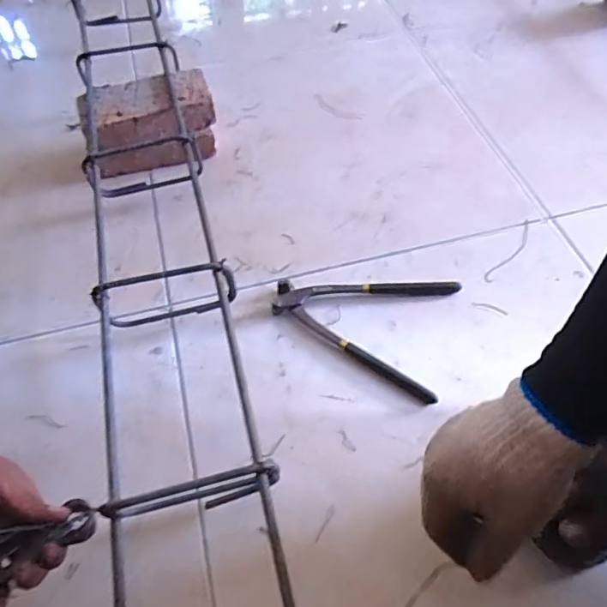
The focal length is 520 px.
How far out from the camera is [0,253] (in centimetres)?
66.7

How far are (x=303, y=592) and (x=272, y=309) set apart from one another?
0.29 metres

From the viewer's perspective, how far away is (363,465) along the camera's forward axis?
505 millimetres

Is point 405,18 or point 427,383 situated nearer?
point 427,383

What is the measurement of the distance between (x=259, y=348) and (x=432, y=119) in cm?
48.0

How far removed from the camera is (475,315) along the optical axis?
1.978ft

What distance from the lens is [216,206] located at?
0.70 meters

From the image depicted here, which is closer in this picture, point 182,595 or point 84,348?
point 182,595

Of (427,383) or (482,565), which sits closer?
(482,565)

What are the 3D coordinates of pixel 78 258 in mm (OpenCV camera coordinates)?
(-285, -57, 660)

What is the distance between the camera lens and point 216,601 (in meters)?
0.44

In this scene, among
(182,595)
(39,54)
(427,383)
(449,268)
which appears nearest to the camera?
(182,595)

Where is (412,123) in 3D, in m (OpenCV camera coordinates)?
(0.169, -0.279, 0.805)

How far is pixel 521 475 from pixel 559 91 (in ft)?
2.46

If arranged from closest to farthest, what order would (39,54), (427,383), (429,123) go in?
(427,383) < (429,123) < (39,54)

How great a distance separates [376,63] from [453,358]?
58.1cm

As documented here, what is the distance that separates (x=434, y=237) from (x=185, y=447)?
1.297 ft

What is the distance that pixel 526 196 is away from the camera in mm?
712

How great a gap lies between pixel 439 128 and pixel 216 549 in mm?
659

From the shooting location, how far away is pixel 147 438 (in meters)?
0.53

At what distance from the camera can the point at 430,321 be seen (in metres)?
0.60

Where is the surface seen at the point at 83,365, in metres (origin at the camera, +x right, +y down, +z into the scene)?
(-0.244, 0.069, 0.577)

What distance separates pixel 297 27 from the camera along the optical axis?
964mm
